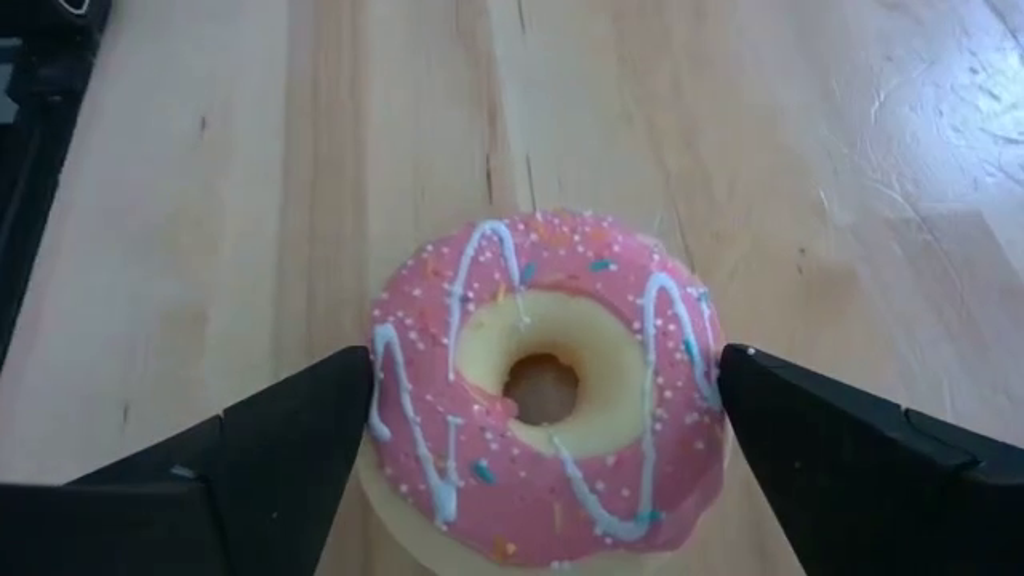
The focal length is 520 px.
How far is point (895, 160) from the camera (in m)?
0.157
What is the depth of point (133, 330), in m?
0.138
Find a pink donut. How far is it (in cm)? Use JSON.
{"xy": [541, 506], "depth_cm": 9.2}
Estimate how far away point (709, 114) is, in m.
0.165
